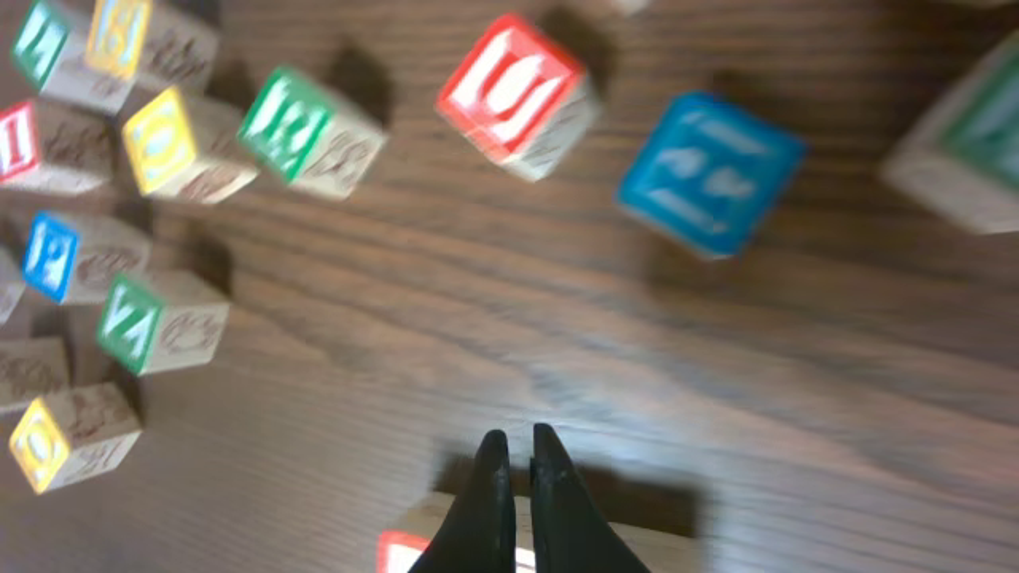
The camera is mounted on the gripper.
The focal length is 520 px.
Prompt: To slide the yellow block at [161, 148] away from the blue block at [717, 164], which way should I push it, right or left, from the camera's view?
A: right B: left
Response: B

Prompt: A curtain drawn across the picture starting from the left side would cover which first, the yellow block at [161, 148] or the blue block at [717, 164]?
A: the blue block B: the yellow block
Response: B

Prompt: Would the yellow block at [161, 148] need a longer hook than the blue block at [717, 164] to pull it in to the camera?
A: no B: yes
Response: B

